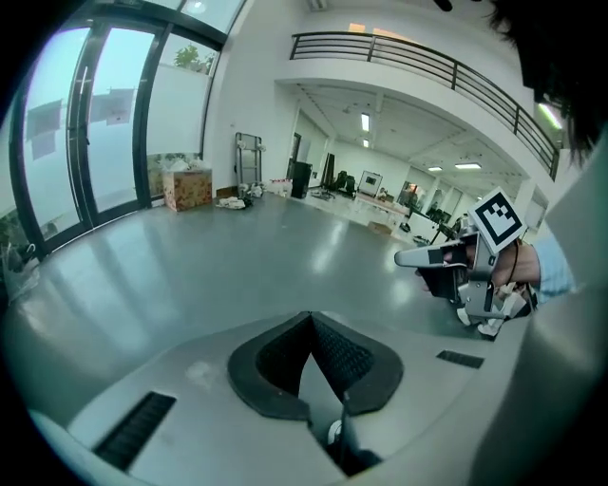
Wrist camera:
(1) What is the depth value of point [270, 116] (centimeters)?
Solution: around 241.0 centimeters
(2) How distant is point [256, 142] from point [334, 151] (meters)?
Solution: around 5.678 meters
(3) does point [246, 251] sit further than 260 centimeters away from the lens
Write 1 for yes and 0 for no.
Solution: 0
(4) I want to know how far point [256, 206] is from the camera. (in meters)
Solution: around 2.187 meters
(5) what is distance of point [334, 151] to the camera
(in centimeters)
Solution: around 675.3 centimeters
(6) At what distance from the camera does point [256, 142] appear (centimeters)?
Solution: around 237.1 centimeters
